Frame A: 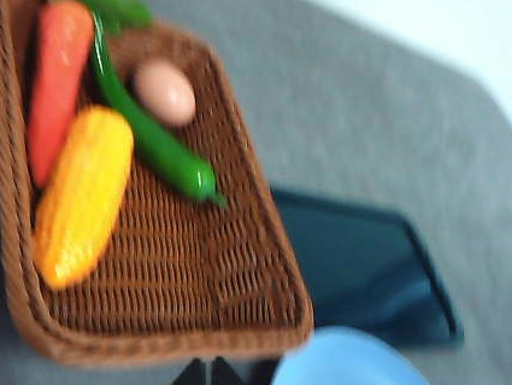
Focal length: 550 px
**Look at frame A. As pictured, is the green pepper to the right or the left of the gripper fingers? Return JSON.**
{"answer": "left"}

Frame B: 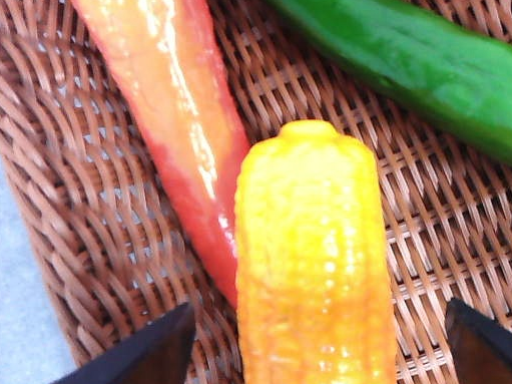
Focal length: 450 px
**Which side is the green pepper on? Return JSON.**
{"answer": "right"}

